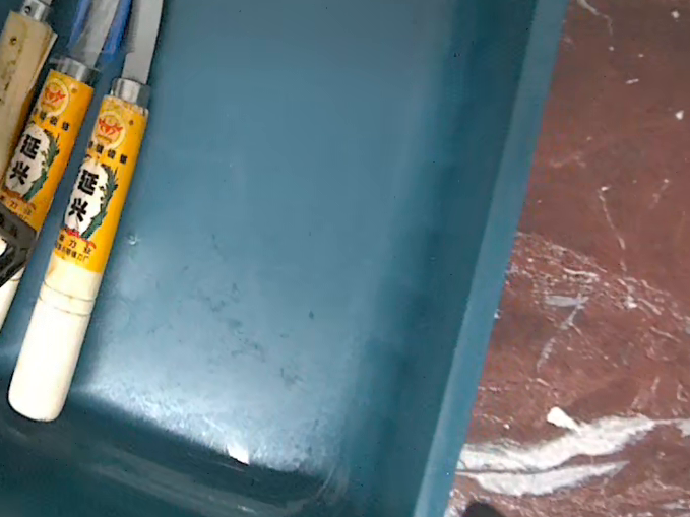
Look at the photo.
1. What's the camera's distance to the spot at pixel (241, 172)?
The spot at pixel (241, 172) sits about 28.5 centimetres away.
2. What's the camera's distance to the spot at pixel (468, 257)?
The spot at pixel (468, 257) sits about 23.4 centimetres away.
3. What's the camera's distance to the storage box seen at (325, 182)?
The storage box seen at (325, 182) sits about 28.6 centimetres away.
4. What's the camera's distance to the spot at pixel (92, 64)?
The spot at pixel (92, 64) sits about 26.8 centimetres away.
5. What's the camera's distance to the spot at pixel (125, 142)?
The spot at pixel (125, 142) sits about 26.3 centimetres away.
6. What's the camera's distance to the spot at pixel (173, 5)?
The spot at pixel (173, 5) sits about 28.0 centimetres away.
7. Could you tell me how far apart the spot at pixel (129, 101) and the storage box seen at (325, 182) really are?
That's roughly 8.4 centimetres.
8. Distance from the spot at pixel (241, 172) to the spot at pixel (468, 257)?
roughly 9.7 centimetres
